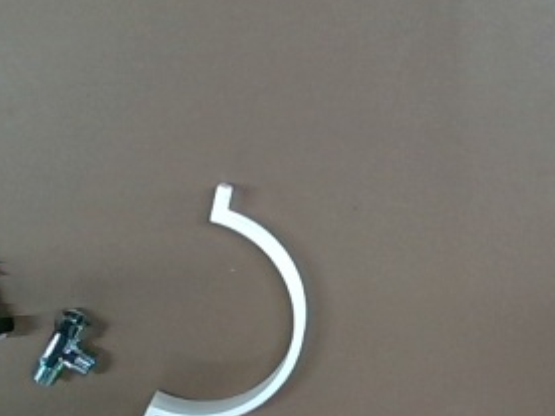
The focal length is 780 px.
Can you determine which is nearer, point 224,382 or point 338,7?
point 338,7

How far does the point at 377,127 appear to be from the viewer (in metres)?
0.557

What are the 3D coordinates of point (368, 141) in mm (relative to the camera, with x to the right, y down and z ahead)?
(66, -46, 559)

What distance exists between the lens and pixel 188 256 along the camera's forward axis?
22.94 inches

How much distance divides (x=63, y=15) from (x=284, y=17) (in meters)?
0.154

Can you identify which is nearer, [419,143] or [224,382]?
[419,143]

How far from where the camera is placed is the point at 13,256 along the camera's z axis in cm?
59.5

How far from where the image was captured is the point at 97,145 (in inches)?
22.77

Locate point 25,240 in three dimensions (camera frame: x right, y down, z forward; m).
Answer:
(-0.186, 0.025, 0.593)

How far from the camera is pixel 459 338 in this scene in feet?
1.871

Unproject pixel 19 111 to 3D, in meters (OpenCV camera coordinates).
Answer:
(-0.184, -0.067, 0.581)

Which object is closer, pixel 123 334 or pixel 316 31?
pixel 316 31

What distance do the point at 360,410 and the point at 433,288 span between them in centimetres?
11.1

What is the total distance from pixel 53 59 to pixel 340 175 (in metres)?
0.219

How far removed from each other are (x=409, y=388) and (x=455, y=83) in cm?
22.8

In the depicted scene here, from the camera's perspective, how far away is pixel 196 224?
0.579 m

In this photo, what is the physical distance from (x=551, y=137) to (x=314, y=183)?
17.1 cm

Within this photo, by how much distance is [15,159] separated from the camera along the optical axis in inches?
23.06

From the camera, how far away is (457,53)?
54.5 centimetres

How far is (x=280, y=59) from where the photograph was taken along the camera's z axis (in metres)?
0.557

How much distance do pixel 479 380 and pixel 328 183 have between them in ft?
0.616
